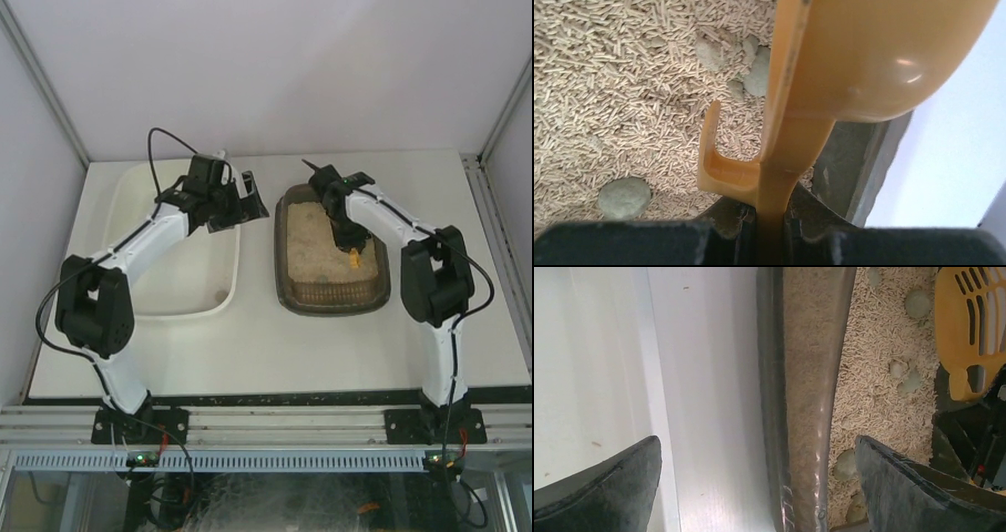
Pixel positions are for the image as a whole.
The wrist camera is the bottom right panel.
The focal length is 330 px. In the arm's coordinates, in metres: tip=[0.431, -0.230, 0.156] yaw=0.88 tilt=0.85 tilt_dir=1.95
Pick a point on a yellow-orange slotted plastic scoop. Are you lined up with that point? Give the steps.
Yellow-orange slotted plastic scoop: pixel (987, 311)
Where the gripper would land if lowered vertically: (680, 404)
Offset right in the picture ≈ 0.234 m
Offset up in the picture ≈ 0.074 m
Picture right, in the arm's axes = (cos(yaw), sin(yaw)) = (cos(0.88), sin(0.88)) = (0.637, 0.771)
Picture up, in the arm's axes = (-sin(yaw), cos(yaw)) = (-0.771, 0.637)
Move = offset right · picture right + offset up · picture up = 0.234 · (0.637, 0.771) + 0.074 · (-0.771, 0.637) = (0.092, 0.228) m
Target = tip + move = (0.431, -0.230) + (0.092, 0.228) = (0.523, -0.002) m
Distance to move = √(0.092² + 0.228²) = 0.246 m
Lined up (within 0.02 m)? 0.246 ≥ 0.02, so no
